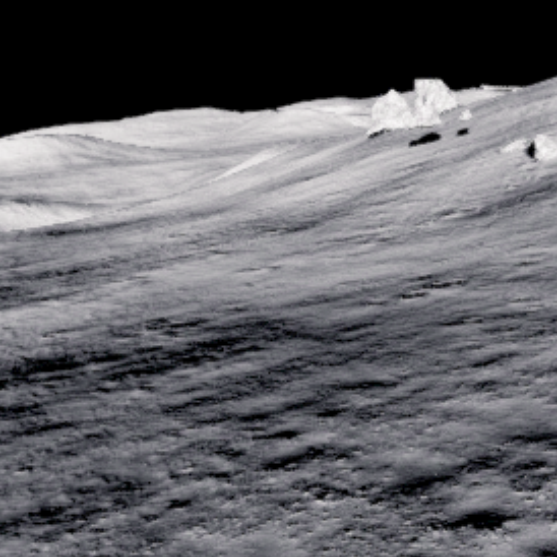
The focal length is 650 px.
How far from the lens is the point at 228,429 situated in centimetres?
1078

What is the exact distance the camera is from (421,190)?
3803 centimetres

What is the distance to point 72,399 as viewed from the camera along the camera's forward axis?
1501cm

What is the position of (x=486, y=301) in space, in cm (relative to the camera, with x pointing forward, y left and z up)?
(1473, -492, -56)

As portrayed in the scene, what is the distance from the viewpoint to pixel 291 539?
696 centimetres

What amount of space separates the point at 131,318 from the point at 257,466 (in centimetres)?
1569

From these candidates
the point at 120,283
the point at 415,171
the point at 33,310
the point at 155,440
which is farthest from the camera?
the point at 415,171

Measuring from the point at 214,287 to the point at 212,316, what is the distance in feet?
18.6

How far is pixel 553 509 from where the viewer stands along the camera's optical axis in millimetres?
6159

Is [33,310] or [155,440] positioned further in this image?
[33,310]

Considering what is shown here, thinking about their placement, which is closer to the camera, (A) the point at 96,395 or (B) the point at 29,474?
(B) the point at 29,474

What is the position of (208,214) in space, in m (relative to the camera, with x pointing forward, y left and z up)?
(58.24, 5.58, 5.35)

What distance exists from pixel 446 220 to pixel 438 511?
905 inches

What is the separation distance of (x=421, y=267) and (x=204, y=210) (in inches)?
1754

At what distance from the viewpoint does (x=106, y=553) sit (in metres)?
7.74

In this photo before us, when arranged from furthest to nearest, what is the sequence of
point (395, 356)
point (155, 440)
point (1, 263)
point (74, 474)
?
point (1, 263) → point (395, 356) → point (155, 440) → point (74, 474)

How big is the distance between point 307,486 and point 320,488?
0.20m

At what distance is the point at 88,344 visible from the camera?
826 inches

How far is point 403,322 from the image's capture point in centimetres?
1481

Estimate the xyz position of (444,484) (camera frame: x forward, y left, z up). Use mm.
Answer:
(7228, -1922, -2404)

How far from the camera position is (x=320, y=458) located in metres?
8.80

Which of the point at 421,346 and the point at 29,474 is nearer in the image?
the point at 29,474

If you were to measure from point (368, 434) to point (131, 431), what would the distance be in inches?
183
